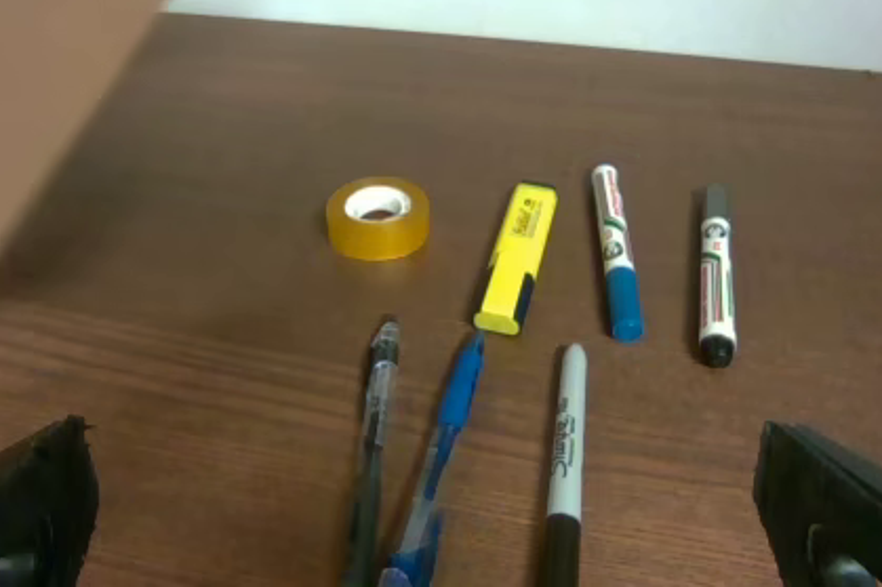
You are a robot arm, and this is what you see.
lens-to-yellow highlighter at (525, 232) distance (centimeters):
37
the blue-capped marker at (617, 257) camera depth (centimeters):
35
end effector to the yellow tape roll at (379, 205) axial (centimeters):
28
the blue-capped marker at (617, 257) horizontal side vs hand:
right
